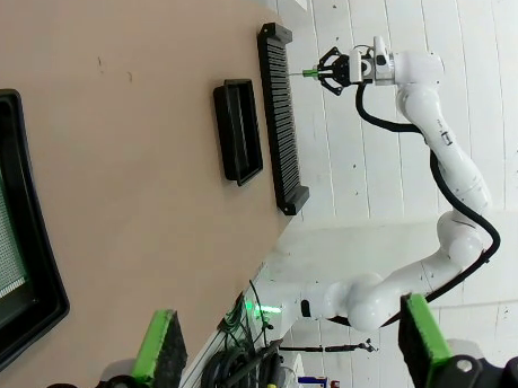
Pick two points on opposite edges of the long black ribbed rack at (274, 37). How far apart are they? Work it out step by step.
True size ~ 48.0 cm
Edge pixels: (273, 22), (293, 214)
Size in pixels = sqrt((293 - 273)**2 + (214 - 22)**2) = 193 px
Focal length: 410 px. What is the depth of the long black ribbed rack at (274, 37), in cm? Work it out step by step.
Distance = focal length * true size / size in pixels = 410 * 48.0 / 193 = 102.0 cm
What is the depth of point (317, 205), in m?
2.244
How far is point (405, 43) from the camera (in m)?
1.919
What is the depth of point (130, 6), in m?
0.445
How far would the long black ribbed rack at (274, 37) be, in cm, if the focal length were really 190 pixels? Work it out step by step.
Distance = focal length * true size / size in pixels = 190 * 48.0 / 193 = 47.3 cm
